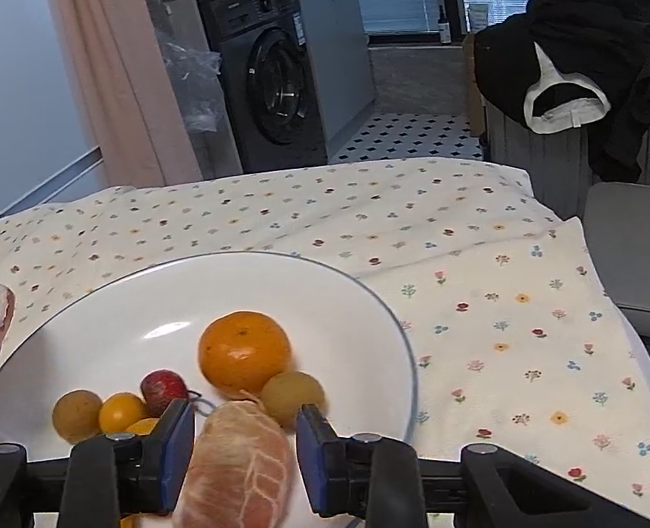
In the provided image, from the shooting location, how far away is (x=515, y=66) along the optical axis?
95.5 cm

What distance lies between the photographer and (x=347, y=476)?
0.094 metres

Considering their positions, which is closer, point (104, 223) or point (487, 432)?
point (487, 432)

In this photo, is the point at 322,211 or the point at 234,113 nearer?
the point at 322,211

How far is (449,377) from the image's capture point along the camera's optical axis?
0.241m

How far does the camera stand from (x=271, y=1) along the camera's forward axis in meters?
1.734

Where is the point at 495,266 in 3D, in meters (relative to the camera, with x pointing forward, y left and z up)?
(0.297, -0.099, -0.001)

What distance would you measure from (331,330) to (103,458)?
177mm

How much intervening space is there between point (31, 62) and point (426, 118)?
6.568 ft

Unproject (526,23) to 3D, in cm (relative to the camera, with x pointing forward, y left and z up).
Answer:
(95.1, -42.1, 48.1)

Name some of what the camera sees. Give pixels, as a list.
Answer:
- red fruit (164, 386)

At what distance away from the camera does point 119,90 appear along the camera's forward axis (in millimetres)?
1139

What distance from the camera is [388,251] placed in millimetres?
342

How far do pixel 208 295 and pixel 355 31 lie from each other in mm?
2419

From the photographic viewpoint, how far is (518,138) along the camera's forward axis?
1.043 m

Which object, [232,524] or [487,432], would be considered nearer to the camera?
[232,524]

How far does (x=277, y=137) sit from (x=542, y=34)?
111.3cm

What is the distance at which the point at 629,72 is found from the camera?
82.9cm
